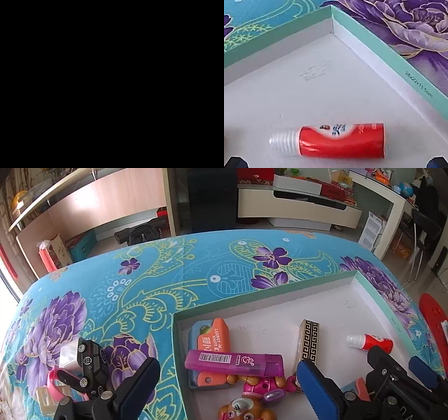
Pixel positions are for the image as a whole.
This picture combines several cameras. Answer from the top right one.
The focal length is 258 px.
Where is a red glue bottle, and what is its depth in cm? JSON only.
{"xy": [337, 141], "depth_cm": 15.0}
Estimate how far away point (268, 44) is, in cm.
22.1
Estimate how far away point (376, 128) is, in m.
0.152
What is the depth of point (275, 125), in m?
0.186
